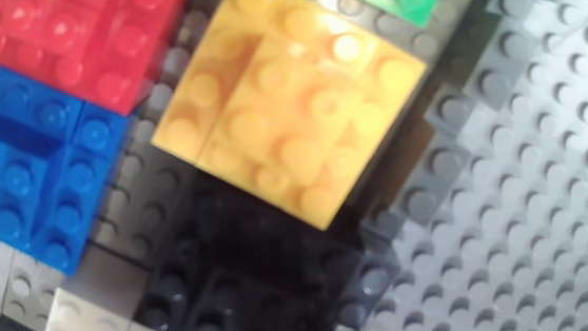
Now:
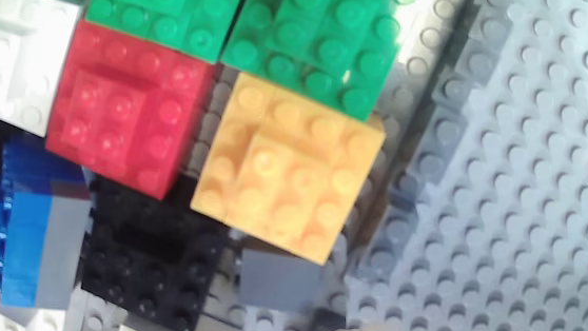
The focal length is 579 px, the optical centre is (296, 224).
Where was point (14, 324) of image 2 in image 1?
out of view
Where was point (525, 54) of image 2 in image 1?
out of view
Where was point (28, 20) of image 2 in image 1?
out of view
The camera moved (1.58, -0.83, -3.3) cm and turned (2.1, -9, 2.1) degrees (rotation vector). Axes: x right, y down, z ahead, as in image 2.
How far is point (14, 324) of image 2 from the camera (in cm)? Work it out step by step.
Same point in image 1: out of view, so can't triangulate
Depth by eye: about 12.9 cm
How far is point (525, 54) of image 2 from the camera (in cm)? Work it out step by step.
Same point in image 1: out of view, so can't triangulate
Depth by eye: about 11.9 cm
